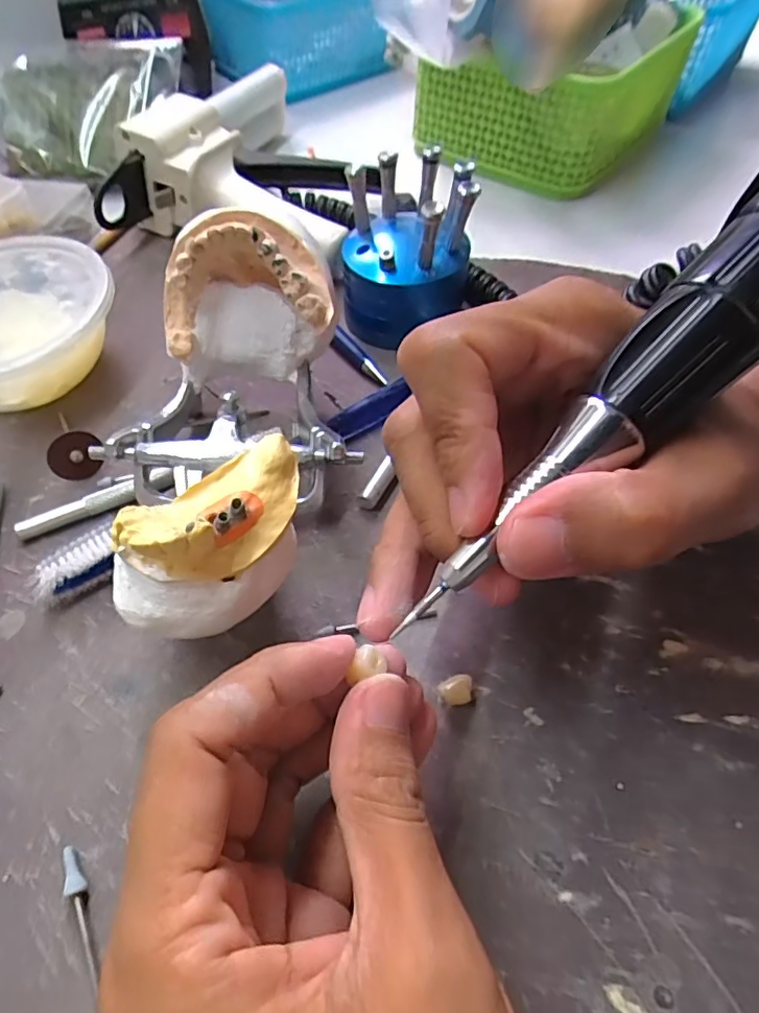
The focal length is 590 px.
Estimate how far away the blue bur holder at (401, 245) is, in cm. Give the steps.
Edges: (394, 153), (374, 346)
Physical span ≈ 9.1 cm
Apparent span = √((394 − 374)² + (346 − 153)²) = 194 px
Distance = focal length × physical span / apparent span = 590 × 9.1 / 194 = 27.7 cm
